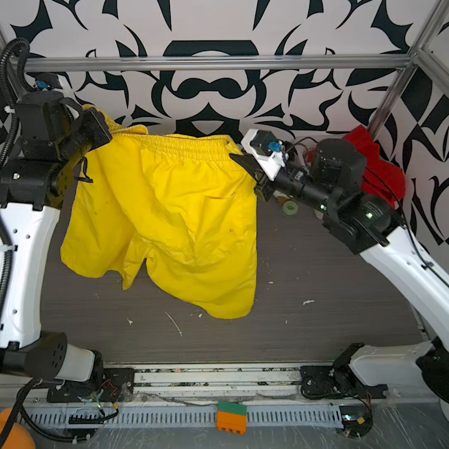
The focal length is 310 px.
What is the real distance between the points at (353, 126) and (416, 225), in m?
0.417
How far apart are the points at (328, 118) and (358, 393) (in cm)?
86.0
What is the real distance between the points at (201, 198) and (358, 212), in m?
0.309
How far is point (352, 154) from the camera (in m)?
0.439
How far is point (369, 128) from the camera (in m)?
1.151
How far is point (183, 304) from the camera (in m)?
0.861
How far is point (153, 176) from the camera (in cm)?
68.3
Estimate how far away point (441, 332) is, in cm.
42.5
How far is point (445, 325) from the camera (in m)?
0.417
